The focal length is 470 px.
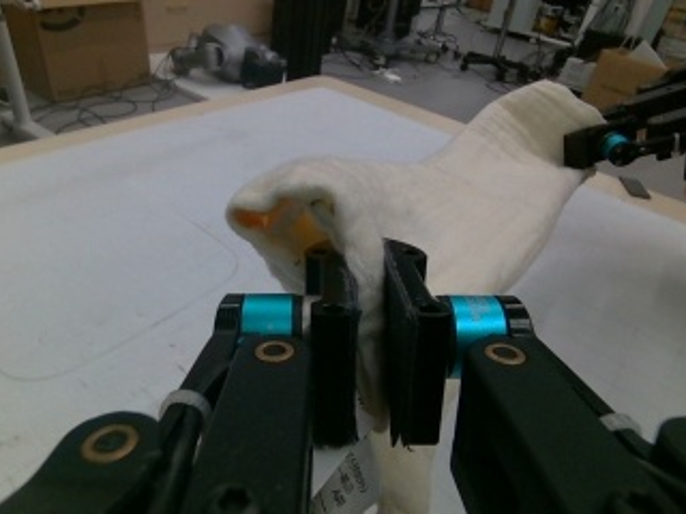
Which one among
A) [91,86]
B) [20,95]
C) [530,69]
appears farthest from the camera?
[530,69]

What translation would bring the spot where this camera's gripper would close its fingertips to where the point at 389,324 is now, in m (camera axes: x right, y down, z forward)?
(0.006, 0.006, -0.022)

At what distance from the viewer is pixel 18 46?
1.970 metres

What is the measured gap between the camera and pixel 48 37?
190.9 cm

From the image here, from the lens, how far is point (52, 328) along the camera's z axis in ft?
0.763

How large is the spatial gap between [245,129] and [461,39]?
3.730 m

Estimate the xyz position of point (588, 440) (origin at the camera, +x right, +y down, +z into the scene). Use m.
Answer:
(0.028, 0.021, 0.055)

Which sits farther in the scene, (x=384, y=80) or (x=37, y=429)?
(x=384, y=80)

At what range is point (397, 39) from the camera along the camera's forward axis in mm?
3456

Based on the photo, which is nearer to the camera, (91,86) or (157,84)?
(91,86)

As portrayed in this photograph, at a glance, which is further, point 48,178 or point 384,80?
point 384,80

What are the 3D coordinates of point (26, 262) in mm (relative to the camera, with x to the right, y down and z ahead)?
(-191, 3, 269)

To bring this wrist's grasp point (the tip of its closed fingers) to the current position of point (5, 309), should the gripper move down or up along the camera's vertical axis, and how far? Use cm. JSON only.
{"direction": "down", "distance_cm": 2.1}

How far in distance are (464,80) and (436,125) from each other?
119.10 inches

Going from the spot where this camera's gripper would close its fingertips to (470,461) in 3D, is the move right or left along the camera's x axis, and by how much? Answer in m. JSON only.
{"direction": "right", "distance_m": 0.017}

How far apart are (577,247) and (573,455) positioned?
0.359m

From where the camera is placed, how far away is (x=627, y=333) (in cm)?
29.8

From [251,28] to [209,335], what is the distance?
3336mm

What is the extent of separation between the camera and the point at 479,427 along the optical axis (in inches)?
2.70

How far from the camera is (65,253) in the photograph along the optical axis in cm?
28.1

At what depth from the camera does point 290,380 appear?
2.50 inches

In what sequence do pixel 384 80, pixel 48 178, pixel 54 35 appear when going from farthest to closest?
pixel 384 80, pixel 54 35, pixel 48 178

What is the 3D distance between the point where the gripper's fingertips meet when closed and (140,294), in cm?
19.2

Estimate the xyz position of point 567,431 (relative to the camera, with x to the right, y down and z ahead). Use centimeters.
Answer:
(2.6, 2.1, 5.6)

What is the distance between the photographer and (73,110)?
2029 millimetres

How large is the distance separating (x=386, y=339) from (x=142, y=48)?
104.98 inches

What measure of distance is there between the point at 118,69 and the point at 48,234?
2.349m
